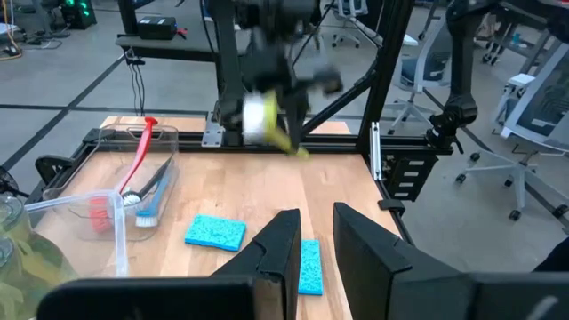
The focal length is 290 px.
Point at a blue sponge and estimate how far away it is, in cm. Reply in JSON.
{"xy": [214, 231], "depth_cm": 54.6}
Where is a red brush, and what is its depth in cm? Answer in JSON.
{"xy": [98, 213], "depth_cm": 45.0}
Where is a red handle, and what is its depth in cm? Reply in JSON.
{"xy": [151, 121], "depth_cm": 64.0}
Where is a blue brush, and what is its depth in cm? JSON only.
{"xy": [147, 216], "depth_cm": 55.1}
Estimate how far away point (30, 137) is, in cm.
203.9
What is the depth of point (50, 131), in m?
2.123
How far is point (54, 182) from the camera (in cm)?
60.5
